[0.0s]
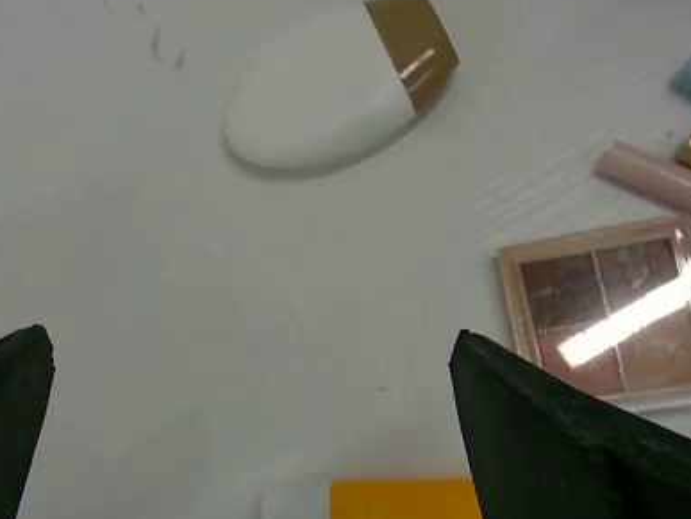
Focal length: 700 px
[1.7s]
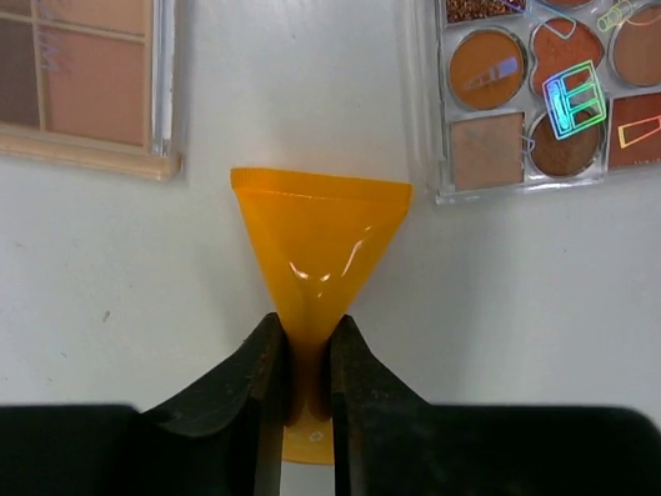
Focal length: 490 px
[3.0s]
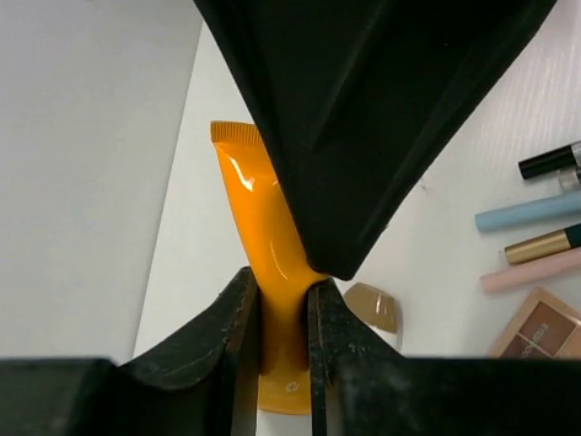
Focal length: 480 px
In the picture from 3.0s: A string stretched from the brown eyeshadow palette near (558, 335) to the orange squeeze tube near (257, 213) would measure 26 cm.
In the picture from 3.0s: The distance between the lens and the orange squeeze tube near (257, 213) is 12 cm.
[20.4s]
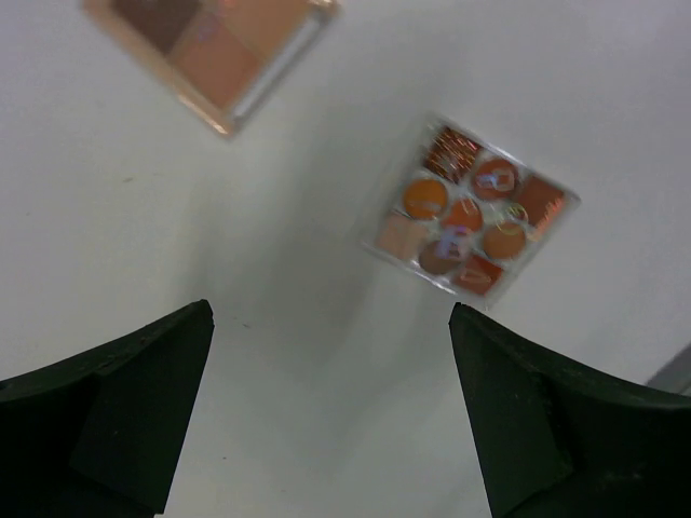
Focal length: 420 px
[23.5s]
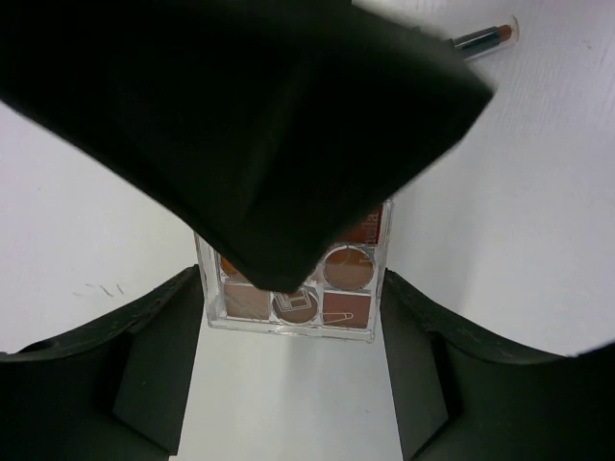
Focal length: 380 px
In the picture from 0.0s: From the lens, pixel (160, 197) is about 31 cm away.
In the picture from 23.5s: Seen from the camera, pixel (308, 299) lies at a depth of 15 cm.
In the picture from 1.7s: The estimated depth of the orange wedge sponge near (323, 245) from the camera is 12 cm.
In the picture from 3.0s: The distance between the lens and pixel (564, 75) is 32 cm.
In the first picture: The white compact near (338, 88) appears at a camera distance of 28 cm.
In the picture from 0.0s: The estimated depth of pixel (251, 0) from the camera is 33 cm.
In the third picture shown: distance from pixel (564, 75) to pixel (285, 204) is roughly 29 cm
